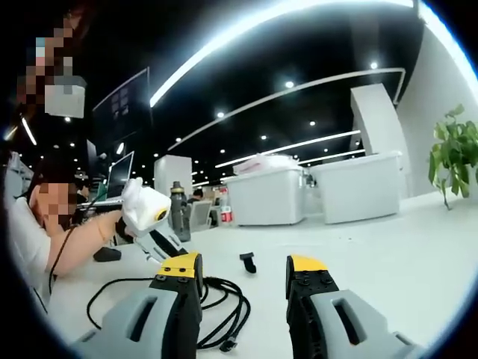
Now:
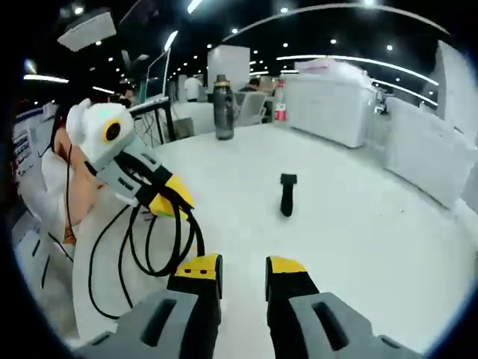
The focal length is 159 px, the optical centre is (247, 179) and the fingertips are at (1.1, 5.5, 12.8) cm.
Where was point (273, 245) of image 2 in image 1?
[250, 291]
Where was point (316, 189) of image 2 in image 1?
[271, 256]
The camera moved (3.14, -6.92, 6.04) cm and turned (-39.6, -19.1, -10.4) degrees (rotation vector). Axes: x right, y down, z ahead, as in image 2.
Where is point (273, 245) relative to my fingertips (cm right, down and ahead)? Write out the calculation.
In image 1: (250, 291)
Lens distortion: too large to triangulate
Estimated depth ≈ 18.3 cm
Right of the camera ≈ 3.3 cm
Down from the camera ≈ 8.2 cm
From the fingertips = (right, down, depth) − fingertips = (3.3, 8.2, 18.3) − (1.1, 5.5, 12.8) = (2.2, 2.7, 5.5) cm
Would closing now pinch that exact spot? no
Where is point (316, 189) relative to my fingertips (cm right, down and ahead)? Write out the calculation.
In image 1: (271, 256)
Lens distortion: too large to triangulate
Estimated depth ≈ 28.5 cm
Right of the camera ≈ 13.3 cm
Down from the camera ≈ 1.9 cm
From the fingertips = (right, down, depth) − fingertips = (13.3, 1.9, 28.5) − (1.1, 5.5, 12.8) = (12.2, -3.6, 15.7) cm
Would closing now pinch that exact spot? no
